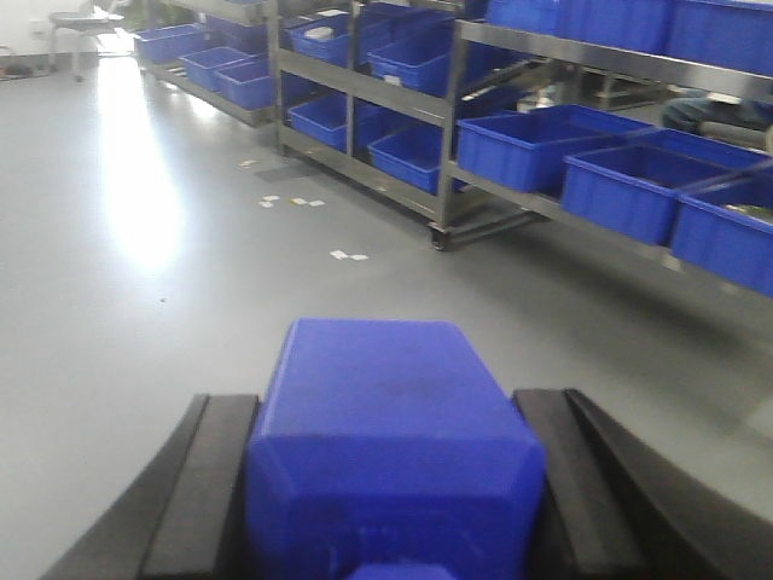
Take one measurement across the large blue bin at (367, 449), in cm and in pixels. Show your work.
True size ≈ 4.3 cm
Opposite edges: (248, 449), (541, 449)
Size in the image = 541 − 248 = 293 px
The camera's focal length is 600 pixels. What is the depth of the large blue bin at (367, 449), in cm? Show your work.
Distance = focal length × true size / size in the image = 600 × 4.3 / 293 = 8.8 cm
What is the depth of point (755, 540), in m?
0.070
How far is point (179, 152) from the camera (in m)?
3.255
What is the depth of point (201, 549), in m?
0.075
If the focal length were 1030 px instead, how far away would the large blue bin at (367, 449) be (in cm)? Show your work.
Distance = focal length × true size / size in the image = 1030 × 4.3 / 293 = 15.1 cm
